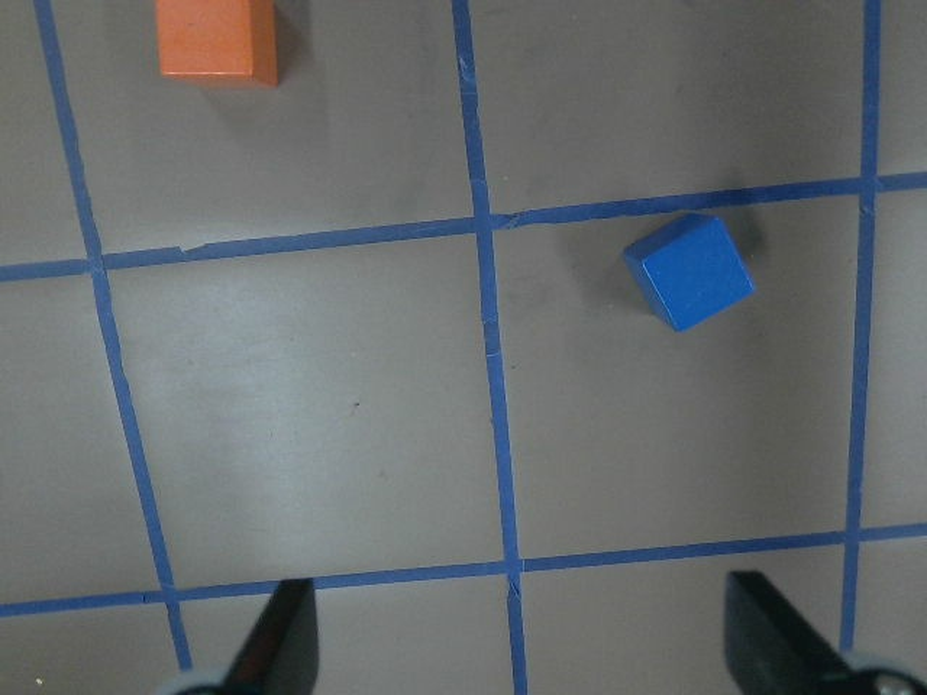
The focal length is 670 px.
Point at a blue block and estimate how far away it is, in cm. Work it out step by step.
Pixel: (690, 274)
Edges: (665, 225), (713, 313)
Span in pixels = √((713 − 665)² + (313 − 225)²) = 100 px
Physical span ≈ 6.0 cm
Depth = focal length × physical span / span in pixels = 670 × 6.0 / 100 = 40.2 cm
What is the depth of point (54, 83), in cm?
40.0
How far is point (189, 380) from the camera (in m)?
0.44
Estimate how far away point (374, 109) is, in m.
0.40
